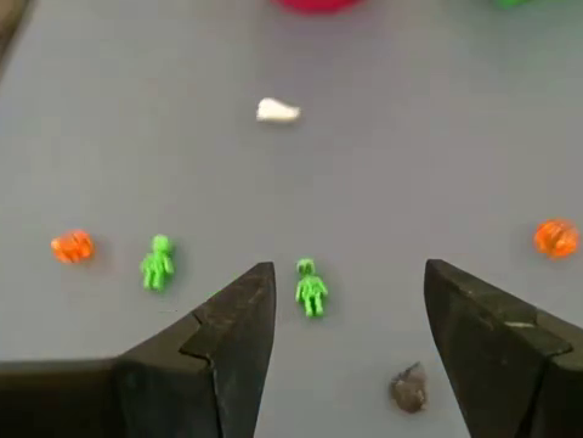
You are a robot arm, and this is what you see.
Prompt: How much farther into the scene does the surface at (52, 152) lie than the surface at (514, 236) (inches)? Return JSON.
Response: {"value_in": 3.2}

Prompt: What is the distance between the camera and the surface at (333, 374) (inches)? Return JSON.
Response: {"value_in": 8.9}

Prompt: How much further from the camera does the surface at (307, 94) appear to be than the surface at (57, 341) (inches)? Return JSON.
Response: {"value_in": 2.5}

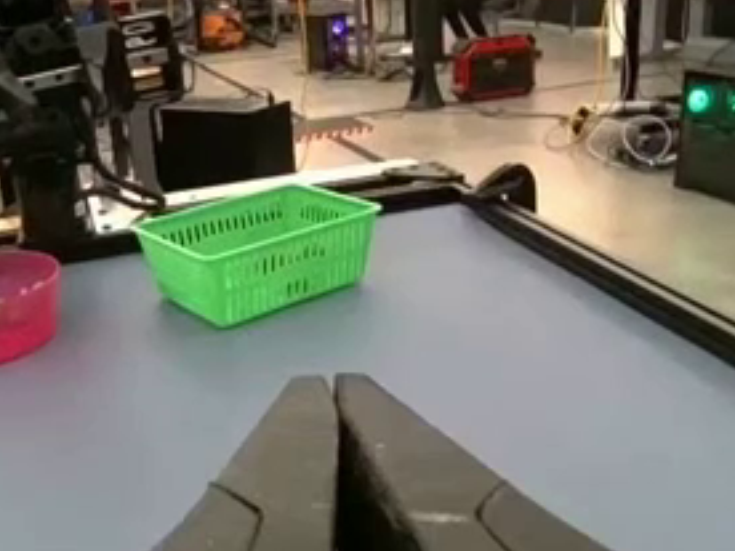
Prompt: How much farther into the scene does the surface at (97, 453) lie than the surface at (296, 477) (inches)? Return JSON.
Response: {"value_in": 14.0}

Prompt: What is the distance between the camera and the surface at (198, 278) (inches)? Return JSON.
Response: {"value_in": 22.0}

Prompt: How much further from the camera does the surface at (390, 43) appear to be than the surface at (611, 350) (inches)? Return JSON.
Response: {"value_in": 182.2}

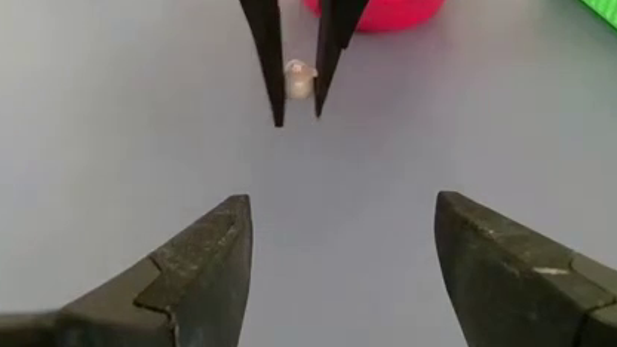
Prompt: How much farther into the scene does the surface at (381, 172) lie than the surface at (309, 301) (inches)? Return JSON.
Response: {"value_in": 1.5}

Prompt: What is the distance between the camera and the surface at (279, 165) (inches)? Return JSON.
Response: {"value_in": 9.5}

